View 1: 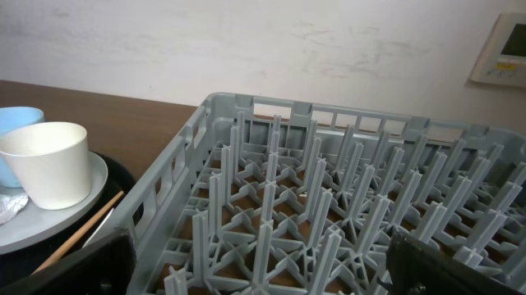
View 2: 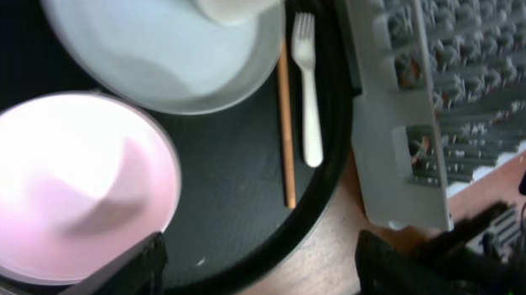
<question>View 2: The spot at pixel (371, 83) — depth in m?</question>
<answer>0.290</answer>
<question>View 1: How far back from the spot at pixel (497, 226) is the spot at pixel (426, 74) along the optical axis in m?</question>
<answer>0.231</answer>
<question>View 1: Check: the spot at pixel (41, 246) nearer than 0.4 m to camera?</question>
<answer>Yes</answer>
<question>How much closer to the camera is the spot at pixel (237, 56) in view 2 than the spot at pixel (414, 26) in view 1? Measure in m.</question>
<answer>0.230</answer>
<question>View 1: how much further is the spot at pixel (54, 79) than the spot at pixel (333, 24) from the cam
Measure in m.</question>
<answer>0.134</answer>
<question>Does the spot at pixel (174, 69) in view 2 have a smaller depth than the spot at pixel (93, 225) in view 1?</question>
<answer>Yes</answer>
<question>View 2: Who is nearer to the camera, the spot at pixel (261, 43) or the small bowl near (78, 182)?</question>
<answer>small bowl near (78, 182)</answer>
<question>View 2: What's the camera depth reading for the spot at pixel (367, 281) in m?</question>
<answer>0.088</answer>
